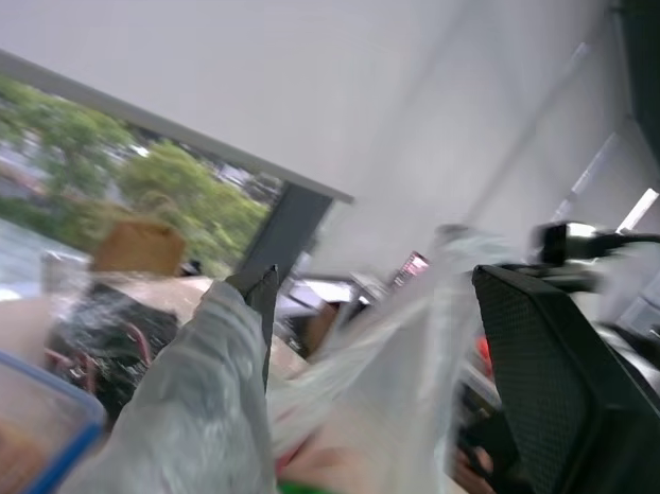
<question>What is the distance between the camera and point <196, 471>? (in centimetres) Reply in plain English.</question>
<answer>Looks like 6.1 cm.</answer>
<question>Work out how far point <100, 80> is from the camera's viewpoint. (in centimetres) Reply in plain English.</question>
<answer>That's 57.9 cm.</answer>
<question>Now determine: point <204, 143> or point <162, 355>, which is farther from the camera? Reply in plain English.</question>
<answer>Point <204, 143> is further away.</answer>
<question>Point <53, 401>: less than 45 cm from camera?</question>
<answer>yes</answer>
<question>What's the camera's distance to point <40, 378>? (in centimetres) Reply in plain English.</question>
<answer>Depth: 37.2 cm.</answer>
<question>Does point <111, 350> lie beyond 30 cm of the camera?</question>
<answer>yes</answer>
